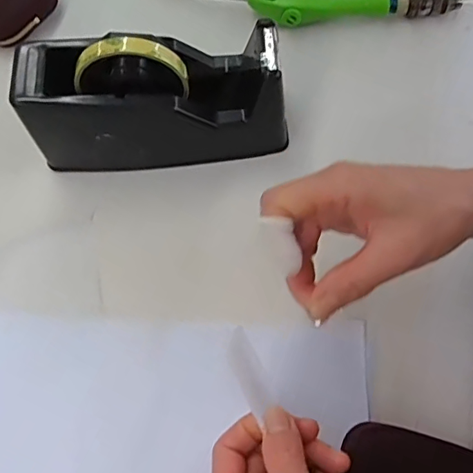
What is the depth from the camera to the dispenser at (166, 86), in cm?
38.6
